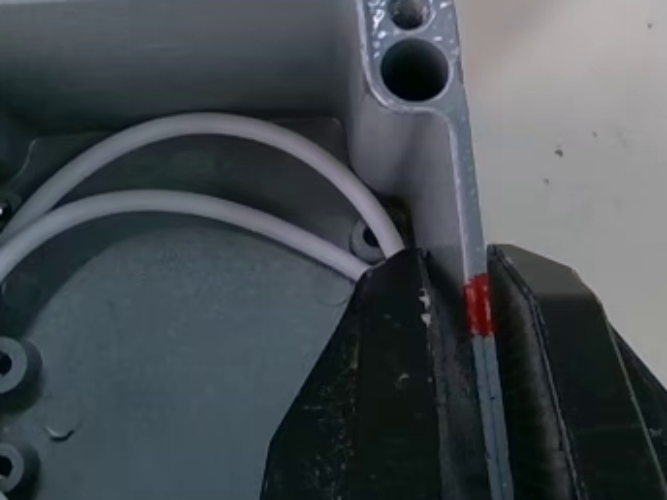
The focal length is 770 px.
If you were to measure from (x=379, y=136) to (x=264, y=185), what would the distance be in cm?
2.8

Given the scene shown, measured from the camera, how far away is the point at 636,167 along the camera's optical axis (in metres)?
0.112

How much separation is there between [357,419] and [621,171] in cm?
6.7

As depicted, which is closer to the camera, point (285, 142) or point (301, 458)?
point (301, 458)

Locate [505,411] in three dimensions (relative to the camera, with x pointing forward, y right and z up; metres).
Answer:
(0.076, 0.017, -0.016)

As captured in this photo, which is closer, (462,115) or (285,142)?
(462,115)

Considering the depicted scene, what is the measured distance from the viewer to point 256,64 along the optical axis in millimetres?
95

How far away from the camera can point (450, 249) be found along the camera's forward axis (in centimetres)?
8.3

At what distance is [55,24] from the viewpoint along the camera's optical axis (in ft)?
0.274

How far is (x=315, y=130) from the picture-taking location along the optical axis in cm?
11.3

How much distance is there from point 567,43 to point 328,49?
0.044 metres

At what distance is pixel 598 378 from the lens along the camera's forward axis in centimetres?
6.8

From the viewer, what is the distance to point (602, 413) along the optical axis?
0.065 metres

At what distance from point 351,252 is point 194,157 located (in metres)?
0.027

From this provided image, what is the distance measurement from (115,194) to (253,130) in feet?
0.069

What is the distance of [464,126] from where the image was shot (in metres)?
0.078

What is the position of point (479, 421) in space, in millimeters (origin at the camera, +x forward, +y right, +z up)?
(75, 14, -17)

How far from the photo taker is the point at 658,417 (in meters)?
0.066

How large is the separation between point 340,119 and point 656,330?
2.18 inches

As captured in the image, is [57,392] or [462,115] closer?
[462,115]

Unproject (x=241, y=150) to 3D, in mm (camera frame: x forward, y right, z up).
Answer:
(113, -13, 15)
